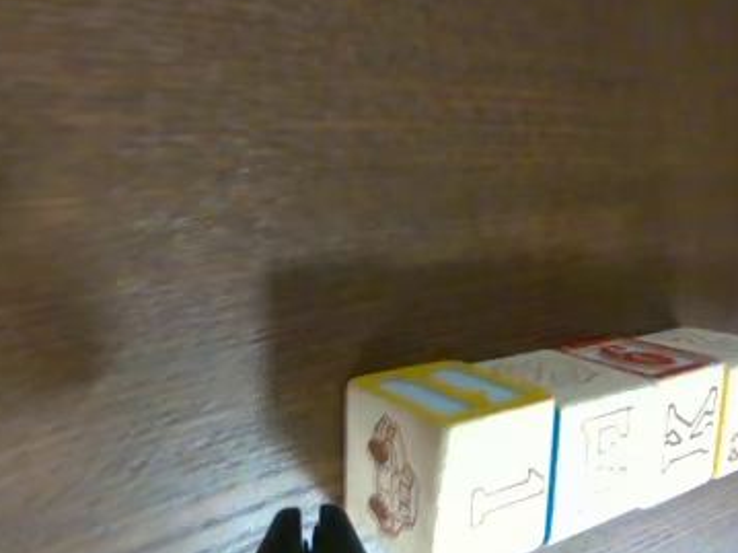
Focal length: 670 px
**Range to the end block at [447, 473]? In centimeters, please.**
11.4

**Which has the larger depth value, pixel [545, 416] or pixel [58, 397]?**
pixel [545, 416]

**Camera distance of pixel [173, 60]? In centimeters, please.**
10.9

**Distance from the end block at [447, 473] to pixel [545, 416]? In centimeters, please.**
2.5

